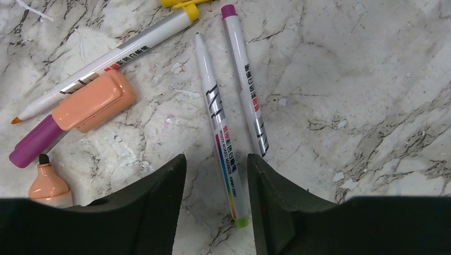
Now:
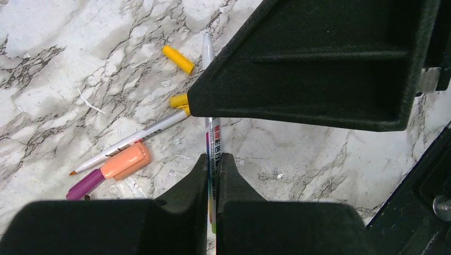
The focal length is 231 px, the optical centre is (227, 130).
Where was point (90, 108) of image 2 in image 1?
[27, 10]
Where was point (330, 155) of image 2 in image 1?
[430, 91]
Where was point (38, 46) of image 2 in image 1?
out of view
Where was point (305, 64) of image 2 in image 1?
moved
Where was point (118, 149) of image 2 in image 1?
[81, 82]
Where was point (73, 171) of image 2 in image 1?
[16, 118]
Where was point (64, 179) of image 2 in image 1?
[7, 129]
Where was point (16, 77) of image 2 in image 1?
out of view
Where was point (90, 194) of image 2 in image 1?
[50, 152]
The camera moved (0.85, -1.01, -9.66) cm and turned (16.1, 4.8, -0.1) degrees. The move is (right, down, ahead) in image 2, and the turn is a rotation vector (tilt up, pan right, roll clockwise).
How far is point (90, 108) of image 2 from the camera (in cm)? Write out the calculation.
Match in image 1: (27, 10)
Lens distortion: small
With the camera's turn undone = (27, 10) rotated by (-16.1, -4.8, 0.1) degrees = (14, 78)
Shift in x = 14 − 90 = -76 px
Pixels from centre = 14 − 227 = -213 px
Depth = (focal length × move right − pixels from centre × move ahead) ÷ shift = (231 × 0.85 − (-213) × (-9.66)) ÷ (-76) = (196.35 − 2057.58) ÷ (-76) = -1861.23 ÷ (-76) = 24.5 cm
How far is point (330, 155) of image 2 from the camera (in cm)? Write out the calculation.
Match in image 1: (430, 91)
Lens distortion: small
With the camera's turn undone = (430, 91) rotated by (-16.1, -4.8, 0.1) degrees = (397, 157)
Shift in x = 397 − 330 = 67 px
Pixels from centre = 397 − 227 = 170 px
Depth = (focal length × move right − pixels from centre × move ahead) ÷ shift = (231 × 0.85 − 170 × (-9.66)) ÷ 67 = (196.35 − (-1642.2)) ÷ 67 = 1838.55 ÷ 67 = 27.4 cm
